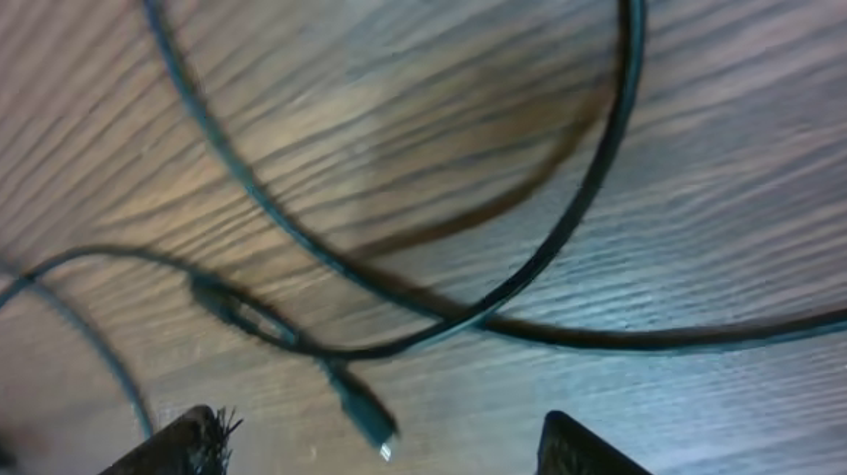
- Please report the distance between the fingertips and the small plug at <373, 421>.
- 10.7 cm
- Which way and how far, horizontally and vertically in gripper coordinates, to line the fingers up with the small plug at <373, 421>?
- 0.6 cm left and 7.2 cm down
